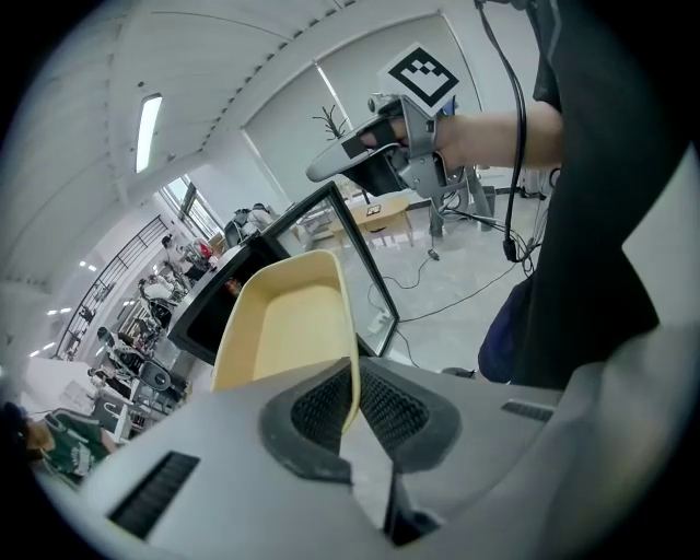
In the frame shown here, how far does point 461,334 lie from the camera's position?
91.9cm

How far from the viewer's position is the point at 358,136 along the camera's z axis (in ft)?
0.42

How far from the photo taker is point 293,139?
209.9cm

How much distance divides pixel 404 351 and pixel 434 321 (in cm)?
30.5

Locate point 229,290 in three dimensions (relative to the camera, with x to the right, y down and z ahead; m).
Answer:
(-0.446, 0.047, 0.522)

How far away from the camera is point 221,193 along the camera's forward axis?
2870mm

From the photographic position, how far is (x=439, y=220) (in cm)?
150.8

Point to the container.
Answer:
[287,323]

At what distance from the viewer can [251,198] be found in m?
2.86

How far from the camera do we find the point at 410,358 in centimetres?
96.7

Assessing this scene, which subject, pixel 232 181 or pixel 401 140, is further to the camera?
pixel 232 181

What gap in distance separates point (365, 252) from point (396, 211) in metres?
0.93

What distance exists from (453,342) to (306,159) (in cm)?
306.8

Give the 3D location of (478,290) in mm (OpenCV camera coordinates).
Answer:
(949, 97, 1054)

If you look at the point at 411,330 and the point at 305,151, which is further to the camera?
the point at 305,151

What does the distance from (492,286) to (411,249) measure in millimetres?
869

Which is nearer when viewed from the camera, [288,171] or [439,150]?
[439,150]

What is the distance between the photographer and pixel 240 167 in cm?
241.0
